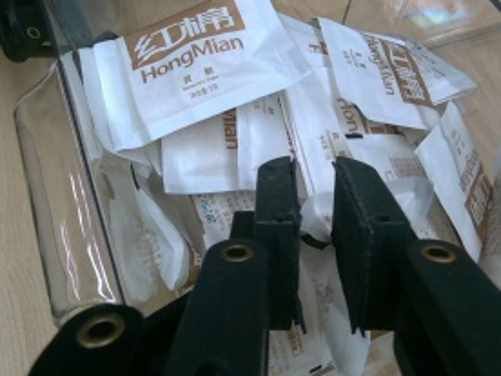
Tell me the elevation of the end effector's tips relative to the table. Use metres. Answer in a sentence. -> The drop is 0.086 metres.
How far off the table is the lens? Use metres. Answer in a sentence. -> It's 0.186 metres up.
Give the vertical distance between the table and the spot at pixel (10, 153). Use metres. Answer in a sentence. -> Its height is 0.000 metres.
